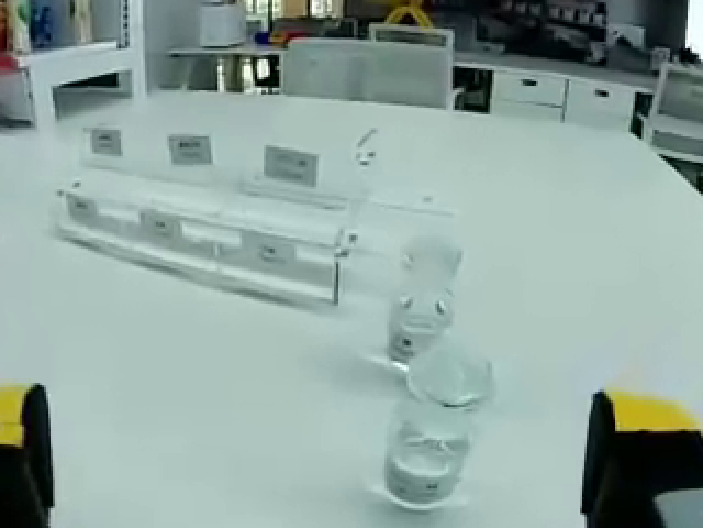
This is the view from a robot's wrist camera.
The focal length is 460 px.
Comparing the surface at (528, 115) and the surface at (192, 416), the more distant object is the surface at (528, 115).
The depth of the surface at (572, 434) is 0.271m.
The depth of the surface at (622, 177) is 0.711m.
